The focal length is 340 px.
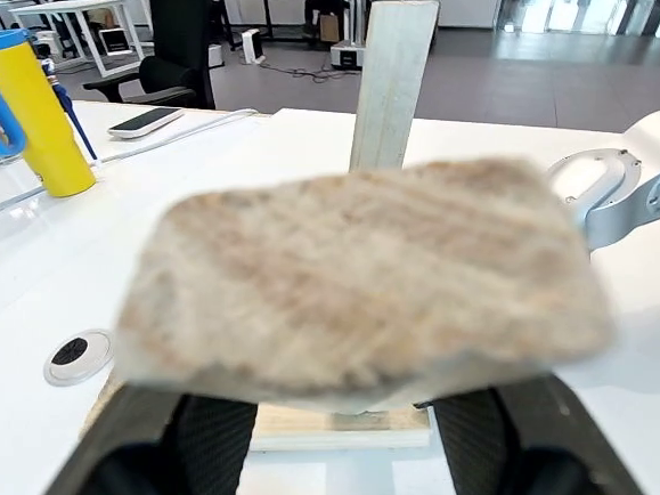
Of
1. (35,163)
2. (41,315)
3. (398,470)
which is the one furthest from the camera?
(35,163)

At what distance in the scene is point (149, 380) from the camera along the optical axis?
59mm

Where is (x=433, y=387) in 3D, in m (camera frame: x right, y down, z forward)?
(0.019, 0.025, 0.060)

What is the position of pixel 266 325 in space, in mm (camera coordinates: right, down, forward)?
(-11, 14, 59)

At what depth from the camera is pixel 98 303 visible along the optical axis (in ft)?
1.17

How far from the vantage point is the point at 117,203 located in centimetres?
51.2

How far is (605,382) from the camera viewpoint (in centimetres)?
24.6

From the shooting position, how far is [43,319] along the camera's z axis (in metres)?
0.35

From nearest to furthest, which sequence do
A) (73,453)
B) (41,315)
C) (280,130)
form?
(73,453) < (41,315) < (280,130)

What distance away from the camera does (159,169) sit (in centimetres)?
58.5

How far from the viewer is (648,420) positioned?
8.79 inches

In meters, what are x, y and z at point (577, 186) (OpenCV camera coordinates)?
(0.156, -0.038, 0.217)

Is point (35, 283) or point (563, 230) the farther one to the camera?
point (35, 283)

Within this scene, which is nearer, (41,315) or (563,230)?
(563,230)

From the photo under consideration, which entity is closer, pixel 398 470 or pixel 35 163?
pixel 398 470

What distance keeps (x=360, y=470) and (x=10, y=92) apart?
1.952 ft

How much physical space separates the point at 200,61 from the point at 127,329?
5.308 feet

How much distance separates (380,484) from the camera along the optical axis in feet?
0.67

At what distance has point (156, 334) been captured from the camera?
0.06 m

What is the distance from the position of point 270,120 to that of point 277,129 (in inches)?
2.20

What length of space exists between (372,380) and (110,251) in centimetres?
45.8

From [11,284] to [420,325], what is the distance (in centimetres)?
50.4
